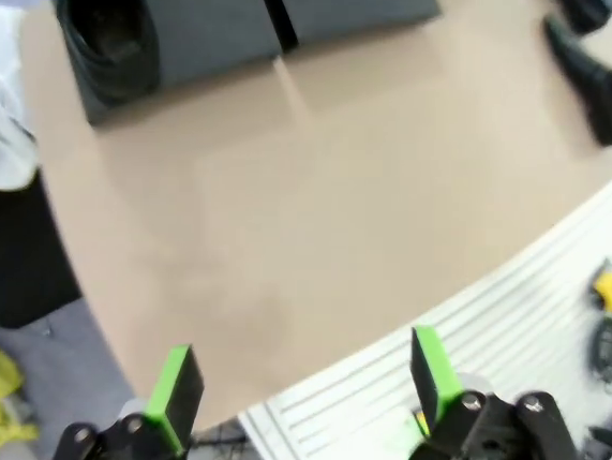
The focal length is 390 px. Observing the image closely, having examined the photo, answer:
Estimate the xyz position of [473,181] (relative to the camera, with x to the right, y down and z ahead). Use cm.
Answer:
(22.3, -6.5, 48.4)

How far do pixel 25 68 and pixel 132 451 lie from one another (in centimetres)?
49.3

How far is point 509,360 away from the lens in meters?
0.629

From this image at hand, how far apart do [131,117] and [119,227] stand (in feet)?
0.414

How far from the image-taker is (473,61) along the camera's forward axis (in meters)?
0.506

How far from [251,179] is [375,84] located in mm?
202

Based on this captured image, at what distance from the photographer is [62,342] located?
45.01 inches

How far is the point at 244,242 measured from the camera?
1.358ft

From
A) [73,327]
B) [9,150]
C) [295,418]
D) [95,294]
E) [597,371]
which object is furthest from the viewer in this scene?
[73,327]

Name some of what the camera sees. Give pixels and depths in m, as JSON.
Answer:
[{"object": "stand", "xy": [340, 3], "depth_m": 0.390}]

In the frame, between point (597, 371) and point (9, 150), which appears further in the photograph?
point (9, 150)

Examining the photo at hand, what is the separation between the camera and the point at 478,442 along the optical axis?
8.3 cm

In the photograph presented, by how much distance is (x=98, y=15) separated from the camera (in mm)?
288

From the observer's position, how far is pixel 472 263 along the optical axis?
472 mm

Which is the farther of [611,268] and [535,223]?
[611,268]

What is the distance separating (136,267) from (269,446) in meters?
0.347

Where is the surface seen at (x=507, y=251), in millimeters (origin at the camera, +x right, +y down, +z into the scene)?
(278, 29, 487)

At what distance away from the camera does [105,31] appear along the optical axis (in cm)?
29.7
